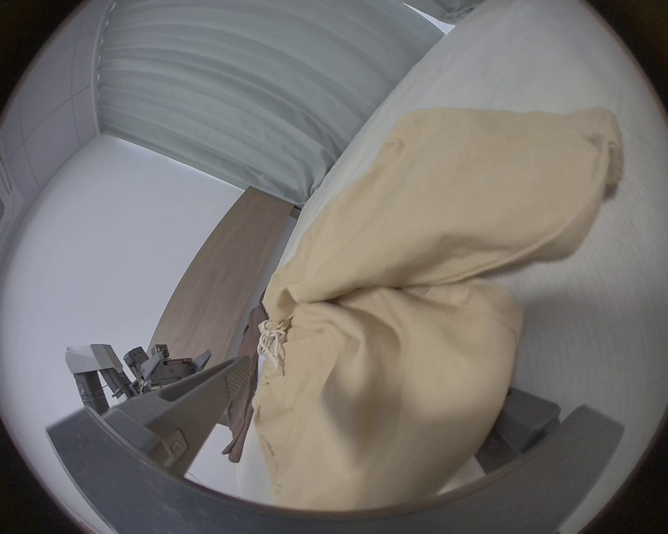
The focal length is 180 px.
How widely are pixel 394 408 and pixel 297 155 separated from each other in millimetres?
1260

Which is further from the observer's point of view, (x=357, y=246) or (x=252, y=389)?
(x=252, y=389)

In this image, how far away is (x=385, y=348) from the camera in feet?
0.290

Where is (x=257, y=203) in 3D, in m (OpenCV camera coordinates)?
(-0.551, -0.463, 1.213)

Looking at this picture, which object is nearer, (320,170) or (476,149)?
(476,149)

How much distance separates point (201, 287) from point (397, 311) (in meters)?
1.064

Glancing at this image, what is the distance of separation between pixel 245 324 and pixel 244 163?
1081 millimetres

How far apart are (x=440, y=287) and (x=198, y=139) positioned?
160.2 centimetres

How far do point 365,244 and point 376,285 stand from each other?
26mm

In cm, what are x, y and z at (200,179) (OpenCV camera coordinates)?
(-102.9, -68.6, 111.8)

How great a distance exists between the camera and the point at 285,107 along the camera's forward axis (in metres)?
0.797

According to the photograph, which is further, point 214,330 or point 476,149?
point 214,330

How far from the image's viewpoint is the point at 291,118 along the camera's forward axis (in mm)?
833

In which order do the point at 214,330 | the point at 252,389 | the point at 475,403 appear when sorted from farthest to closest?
the point at 214,330, the point at 252,389, the point at 475,403

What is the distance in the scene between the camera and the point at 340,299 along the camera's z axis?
146mm

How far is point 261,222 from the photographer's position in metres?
1.163

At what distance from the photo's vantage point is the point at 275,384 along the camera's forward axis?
9.73 inches

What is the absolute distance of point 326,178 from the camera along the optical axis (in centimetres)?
99.5

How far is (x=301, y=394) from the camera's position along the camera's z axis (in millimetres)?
172

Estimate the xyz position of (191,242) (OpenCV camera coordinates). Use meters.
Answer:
(-0.882, -0.158, 0.935)

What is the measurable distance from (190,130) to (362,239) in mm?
1578

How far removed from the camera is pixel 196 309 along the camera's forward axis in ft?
2.579

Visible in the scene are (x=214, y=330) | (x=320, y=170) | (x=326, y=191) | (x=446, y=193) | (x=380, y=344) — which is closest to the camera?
(x=446, y=193)
